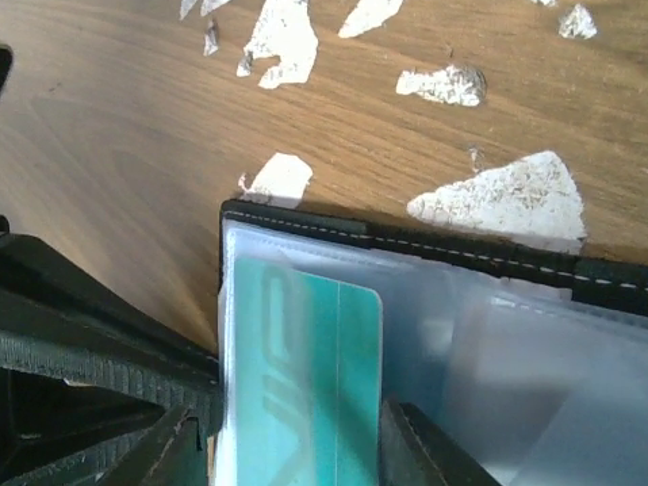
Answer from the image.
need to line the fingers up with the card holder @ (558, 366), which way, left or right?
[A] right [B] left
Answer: A
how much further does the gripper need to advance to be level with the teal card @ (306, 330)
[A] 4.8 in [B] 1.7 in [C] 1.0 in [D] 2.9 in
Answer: C
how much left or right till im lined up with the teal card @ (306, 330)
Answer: right: 0.1 in
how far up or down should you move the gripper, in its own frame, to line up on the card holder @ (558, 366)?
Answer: up: 0.7 in
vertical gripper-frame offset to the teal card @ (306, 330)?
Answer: up: 0.2 in
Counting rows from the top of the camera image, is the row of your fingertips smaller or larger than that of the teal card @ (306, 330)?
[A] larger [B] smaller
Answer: A
